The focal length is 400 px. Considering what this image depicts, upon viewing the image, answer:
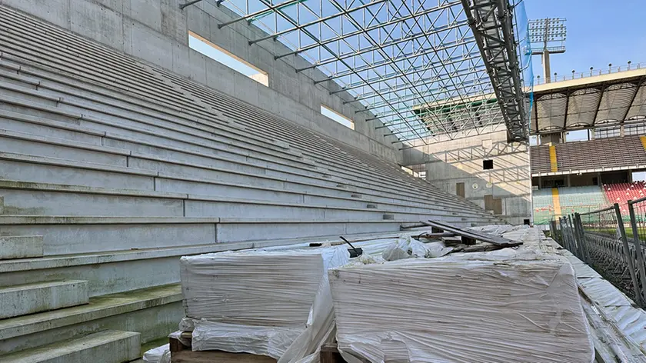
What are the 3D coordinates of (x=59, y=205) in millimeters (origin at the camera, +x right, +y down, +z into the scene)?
(-2189, 201, 3332)

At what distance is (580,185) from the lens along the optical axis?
34500 mm

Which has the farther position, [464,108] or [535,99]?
[535,99]

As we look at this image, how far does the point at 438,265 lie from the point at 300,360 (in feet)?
2.17

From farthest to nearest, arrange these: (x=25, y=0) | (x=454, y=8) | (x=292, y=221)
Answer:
(x=454, y=8)
(x=25, y=0)
(x=292, y=221)

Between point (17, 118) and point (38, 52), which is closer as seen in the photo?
point (17, 118)

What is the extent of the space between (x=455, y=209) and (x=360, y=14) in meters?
9.14

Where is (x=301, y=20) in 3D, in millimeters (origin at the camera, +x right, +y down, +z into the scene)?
(-753, -5740, 14281)

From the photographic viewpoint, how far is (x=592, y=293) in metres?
3.49

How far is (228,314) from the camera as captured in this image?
1875mm

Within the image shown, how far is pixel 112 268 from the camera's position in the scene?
3.08m

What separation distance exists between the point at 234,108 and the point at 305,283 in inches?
443

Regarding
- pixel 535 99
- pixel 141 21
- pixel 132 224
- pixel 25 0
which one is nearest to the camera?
pixel 132 224

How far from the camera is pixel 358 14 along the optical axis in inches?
585

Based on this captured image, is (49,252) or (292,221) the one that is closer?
(49,252)

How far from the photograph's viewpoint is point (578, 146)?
33.9 meters

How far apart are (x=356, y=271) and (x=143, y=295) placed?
7.04 ft

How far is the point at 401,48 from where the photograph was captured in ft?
55.2

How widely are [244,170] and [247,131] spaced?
10.7 feet

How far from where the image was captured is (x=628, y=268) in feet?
16.9

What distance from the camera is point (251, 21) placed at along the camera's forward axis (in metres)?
14.9

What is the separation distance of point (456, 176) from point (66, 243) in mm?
26371

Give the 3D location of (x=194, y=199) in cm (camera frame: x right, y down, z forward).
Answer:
(-149, 21, 465)
